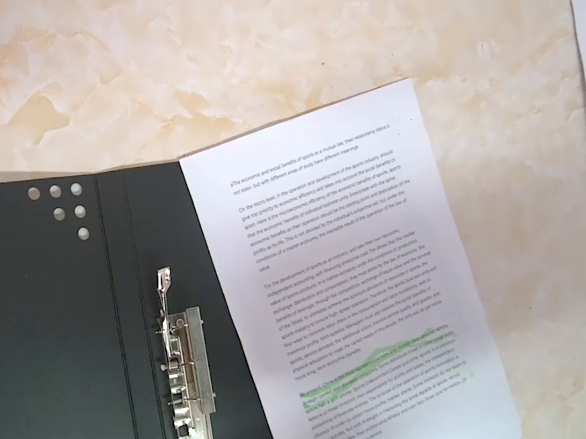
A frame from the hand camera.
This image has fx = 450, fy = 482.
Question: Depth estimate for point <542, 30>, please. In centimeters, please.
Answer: Close to 51.0 cm.

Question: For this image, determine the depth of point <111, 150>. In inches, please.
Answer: Around 12.2 in.

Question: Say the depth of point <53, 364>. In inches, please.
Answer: Estimated at 10.5 in.

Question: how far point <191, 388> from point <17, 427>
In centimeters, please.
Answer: About 12.4 cm apart.

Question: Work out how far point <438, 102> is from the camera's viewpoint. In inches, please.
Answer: Roughly 17.7 in from the viewpoint.

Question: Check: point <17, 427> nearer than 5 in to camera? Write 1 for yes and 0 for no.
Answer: 0

